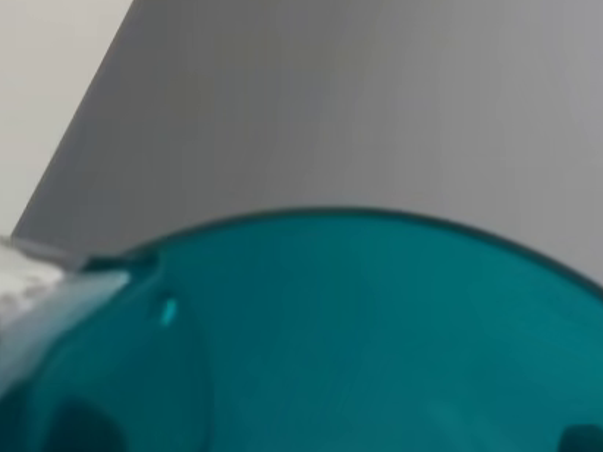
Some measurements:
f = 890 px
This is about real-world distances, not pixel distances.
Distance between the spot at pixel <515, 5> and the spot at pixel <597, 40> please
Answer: Around 36 millimetres
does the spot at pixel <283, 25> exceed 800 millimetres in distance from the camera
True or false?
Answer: False
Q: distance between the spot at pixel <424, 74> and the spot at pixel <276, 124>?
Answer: Around 66 millimetres
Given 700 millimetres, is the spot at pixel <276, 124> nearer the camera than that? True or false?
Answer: True
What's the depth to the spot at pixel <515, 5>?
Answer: Around 372 millimetres
